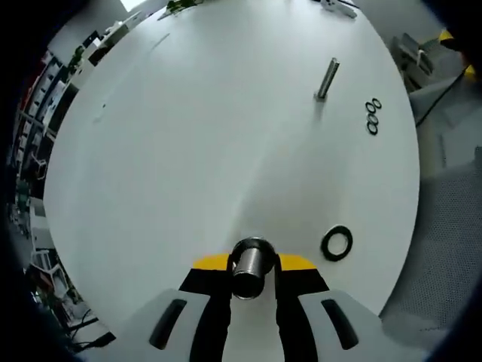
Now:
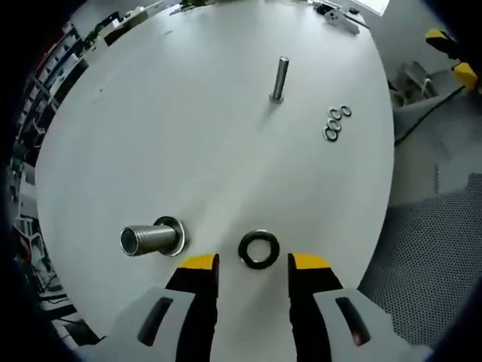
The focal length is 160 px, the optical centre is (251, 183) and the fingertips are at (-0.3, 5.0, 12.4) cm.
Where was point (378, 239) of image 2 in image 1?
[415, 220]
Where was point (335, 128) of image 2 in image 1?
[373, 121]
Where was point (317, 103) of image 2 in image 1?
[352, 96]
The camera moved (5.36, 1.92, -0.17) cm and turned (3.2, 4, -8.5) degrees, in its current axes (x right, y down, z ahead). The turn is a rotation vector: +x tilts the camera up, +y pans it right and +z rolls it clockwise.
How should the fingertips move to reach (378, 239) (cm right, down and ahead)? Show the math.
Match in image 1: (415, 220)
Lens distortion: too large to triangulate
Depth ≈ 13.5 cm
Right of the camera ≈ 14.9 cm
Down from the camera ≈ 6.6 cm
Offset = (right, down, depth) - fingertips = (14.9, 6.6, 13.5) - (-0.3, 5.0, 12.4) = (15.2, 1.6, 1.1) cm
If I closed now, would that point be between the fingertips? no
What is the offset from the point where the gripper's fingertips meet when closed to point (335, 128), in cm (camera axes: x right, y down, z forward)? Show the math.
Match in image 1: (373, 121)
Lens distortion: too large to triangulate
Depth ≈ 16.3 cm
Right of the camera ≈ 10.0 cm
Down from the camera ≈ -6.5 cm
Offset = (right, down, depth) - fingertips = (10.0, -6.5, 16.3) - (-0.3, 5.0, 12.4) = (10.3, -11.5, 3.9) cm
If I closed now, would that point be between the fingertips? no
